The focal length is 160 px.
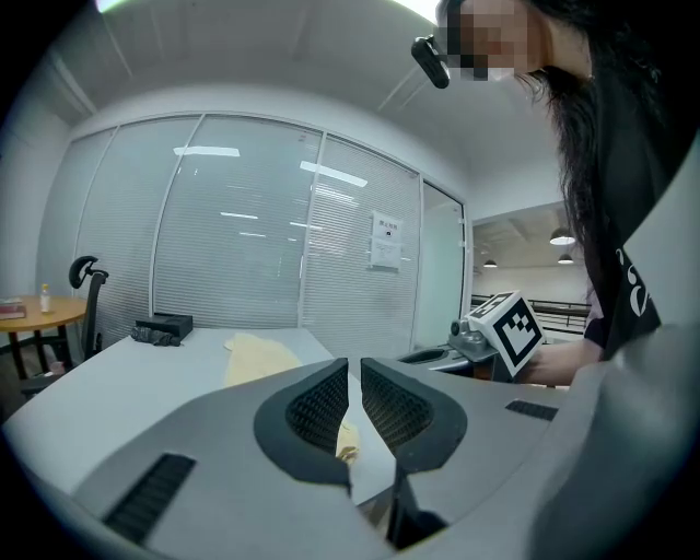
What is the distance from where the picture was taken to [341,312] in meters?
1.260

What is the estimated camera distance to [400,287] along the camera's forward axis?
1.494 m

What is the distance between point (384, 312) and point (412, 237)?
775 millimetres

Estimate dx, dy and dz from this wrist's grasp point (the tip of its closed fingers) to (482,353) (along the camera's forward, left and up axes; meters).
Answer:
(0.020, -0.123, -0.020)

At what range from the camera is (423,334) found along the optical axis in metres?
1.692

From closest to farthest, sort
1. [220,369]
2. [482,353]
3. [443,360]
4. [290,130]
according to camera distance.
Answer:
[482,353] → [443,360] → [220,369] → [290,130]

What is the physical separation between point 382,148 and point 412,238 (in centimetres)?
98.2

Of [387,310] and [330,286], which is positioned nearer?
[330,286]

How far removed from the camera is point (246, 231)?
3.192 feet

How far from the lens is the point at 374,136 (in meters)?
1.351

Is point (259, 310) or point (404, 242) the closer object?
point (259, 310)

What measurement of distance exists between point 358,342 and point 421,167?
1.990 meters

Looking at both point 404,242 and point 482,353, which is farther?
point 404,242

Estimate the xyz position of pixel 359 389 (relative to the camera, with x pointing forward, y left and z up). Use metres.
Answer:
(0.478, -0.027, -0.357)

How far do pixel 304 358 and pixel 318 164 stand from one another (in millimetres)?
1349

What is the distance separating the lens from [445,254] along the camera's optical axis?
1.823 m

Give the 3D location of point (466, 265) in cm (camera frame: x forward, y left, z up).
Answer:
(197.5, -156.8, 20.2)

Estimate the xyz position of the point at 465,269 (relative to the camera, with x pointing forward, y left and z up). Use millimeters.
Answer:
(1974, -1546, 142)

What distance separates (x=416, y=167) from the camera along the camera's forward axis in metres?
1.538

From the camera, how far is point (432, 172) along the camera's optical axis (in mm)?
1679

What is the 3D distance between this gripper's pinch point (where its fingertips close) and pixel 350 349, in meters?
1.294

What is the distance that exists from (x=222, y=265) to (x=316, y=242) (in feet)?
2.174

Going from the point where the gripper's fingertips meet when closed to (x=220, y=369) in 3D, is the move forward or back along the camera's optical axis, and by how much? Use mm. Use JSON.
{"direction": "forward", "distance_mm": 335}

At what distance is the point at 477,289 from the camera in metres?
3.563

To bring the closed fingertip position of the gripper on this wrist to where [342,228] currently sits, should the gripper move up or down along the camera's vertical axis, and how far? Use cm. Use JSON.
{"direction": "up", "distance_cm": 45.9}

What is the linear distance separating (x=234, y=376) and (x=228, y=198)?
109.5 centimetres

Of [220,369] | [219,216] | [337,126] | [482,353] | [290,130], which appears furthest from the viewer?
[337,126]
